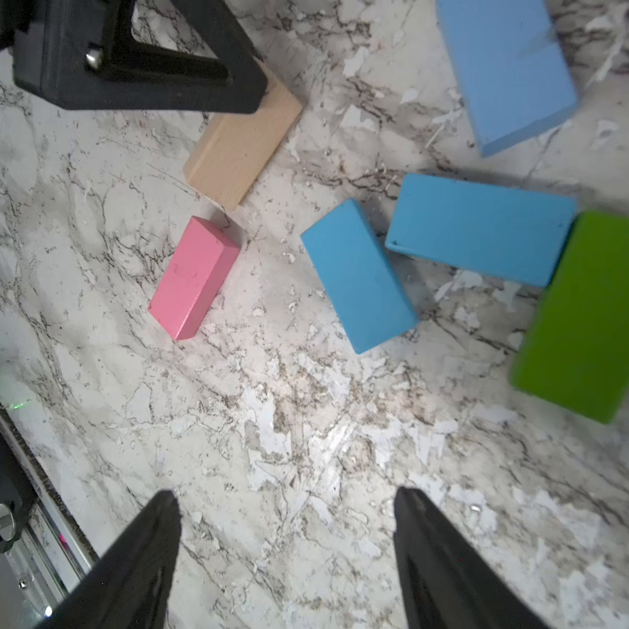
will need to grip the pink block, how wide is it 32 millimetres.
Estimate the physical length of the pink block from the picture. 68 millimetres.
